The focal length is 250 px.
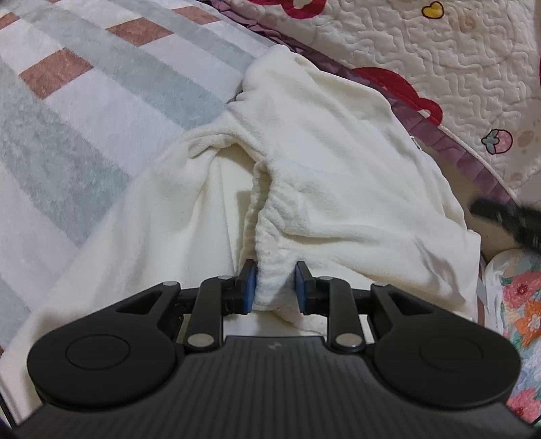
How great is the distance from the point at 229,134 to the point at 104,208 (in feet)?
0.363

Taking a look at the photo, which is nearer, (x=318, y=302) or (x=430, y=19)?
(x=318, y=302)

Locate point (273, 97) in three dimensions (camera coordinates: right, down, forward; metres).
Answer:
(0.000, -0.120, 0.253)

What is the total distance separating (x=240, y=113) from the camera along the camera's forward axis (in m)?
0.200

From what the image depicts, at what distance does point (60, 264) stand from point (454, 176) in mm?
636

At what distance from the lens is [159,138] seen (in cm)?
19.4

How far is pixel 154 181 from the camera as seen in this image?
0.151 metres

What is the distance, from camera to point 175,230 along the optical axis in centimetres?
15.2

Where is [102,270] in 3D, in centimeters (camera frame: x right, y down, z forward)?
(-9.3, 3.4, 11.2)

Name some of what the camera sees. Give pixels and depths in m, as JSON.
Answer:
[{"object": "quilted cover", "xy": [456, 68], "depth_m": 0.306}]

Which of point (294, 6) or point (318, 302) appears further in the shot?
point (294, 6)

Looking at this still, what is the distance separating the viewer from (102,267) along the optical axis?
0.370ft

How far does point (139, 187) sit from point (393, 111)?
453 mm

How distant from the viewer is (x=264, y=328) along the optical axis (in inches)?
5.83

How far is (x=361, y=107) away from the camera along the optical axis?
0.346 m

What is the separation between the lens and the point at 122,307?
0.238 ft

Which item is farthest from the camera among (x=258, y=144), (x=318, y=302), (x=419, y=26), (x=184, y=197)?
(x=419, y=26)

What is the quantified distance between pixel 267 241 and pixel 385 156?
0.271 metres
